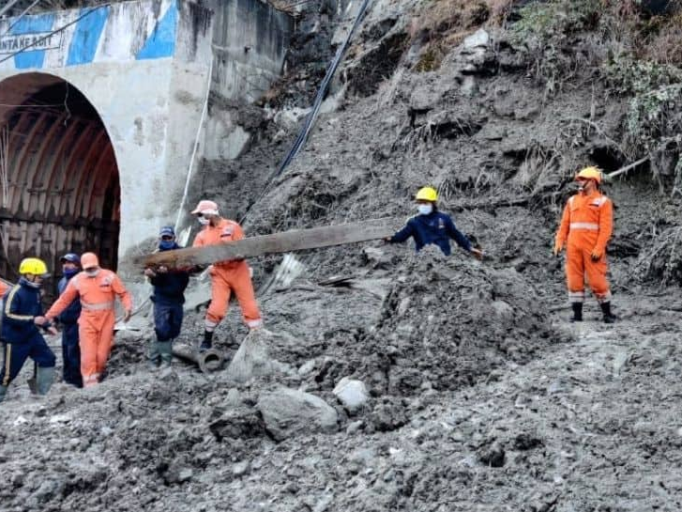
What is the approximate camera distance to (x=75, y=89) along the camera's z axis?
12.5 meters

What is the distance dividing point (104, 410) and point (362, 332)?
2.01 meters

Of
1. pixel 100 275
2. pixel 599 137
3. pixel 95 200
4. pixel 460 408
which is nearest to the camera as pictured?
pixel 460 408

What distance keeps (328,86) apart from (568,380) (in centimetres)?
779

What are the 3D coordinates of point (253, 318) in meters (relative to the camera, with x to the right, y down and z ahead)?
(-0.75, 0.54, 6.77)

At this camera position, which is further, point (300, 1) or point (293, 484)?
point (300, 1)

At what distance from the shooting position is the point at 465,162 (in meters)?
9.24

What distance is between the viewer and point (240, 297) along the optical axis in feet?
22.2

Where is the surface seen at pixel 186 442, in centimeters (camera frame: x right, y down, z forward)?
(-89, 107, 452)

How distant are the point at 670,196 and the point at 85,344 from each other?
5905 millimetres

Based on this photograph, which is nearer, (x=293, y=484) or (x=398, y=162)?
(x=293, y=484)

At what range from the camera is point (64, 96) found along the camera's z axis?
13.0m

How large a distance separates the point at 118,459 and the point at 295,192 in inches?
229

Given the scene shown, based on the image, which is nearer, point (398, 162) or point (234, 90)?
point (398, 162)

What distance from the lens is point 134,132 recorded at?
10.9m

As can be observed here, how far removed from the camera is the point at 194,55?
10.9 m

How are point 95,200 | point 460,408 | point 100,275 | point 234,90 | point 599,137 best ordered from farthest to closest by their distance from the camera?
point 95,200 → point 234,90 → point 599,137 → point 100,275 → point 460,408

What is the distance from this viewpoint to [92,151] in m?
14.2

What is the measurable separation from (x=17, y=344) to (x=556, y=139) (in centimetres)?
593

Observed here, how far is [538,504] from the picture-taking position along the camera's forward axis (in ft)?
11.0

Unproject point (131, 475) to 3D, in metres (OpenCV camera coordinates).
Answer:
(-1.14, 1.20, 4.27)

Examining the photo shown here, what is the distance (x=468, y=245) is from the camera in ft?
21.9

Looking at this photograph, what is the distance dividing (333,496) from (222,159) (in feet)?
27.5
